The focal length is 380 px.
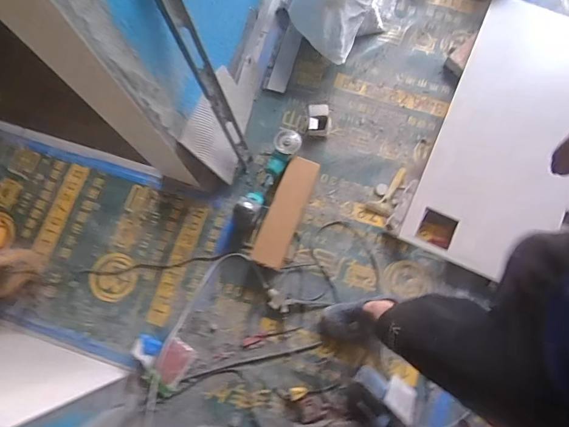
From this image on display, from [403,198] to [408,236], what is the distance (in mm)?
144

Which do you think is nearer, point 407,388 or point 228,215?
point 407,388

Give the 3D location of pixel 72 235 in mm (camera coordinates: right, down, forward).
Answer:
(-772, 81, 1366)

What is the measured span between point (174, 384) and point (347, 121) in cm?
111.7

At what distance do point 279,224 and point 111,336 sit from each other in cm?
68.7

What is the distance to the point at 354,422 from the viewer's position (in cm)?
117.4

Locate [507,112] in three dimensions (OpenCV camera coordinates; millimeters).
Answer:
(871, -395, 1465)

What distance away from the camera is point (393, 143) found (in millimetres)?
1431

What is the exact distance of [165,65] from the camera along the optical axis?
897mm

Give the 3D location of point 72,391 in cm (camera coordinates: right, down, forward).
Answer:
(-56.9, 47.6, 100.6)

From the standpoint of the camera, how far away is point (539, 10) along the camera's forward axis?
4.818ft

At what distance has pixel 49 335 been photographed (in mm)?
1286

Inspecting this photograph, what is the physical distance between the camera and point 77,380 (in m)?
1.09

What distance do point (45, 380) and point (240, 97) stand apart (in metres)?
1.06

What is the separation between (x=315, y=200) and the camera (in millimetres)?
1377

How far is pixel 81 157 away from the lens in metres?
1.43

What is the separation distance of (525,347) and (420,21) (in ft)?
4.62

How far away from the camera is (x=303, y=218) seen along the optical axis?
135.9cm

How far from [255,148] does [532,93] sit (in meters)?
1.10

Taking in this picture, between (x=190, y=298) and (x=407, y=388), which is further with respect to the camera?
(x=190, y=298)

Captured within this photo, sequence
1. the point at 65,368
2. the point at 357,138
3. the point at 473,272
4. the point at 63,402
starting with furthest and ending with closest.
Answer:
1. the point at 357,138
2. the point at 473,272
3. the point at 65,368
4. the point at 63,402

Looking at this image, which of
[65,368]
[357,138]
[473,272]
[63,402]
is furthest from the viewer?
[357,138]
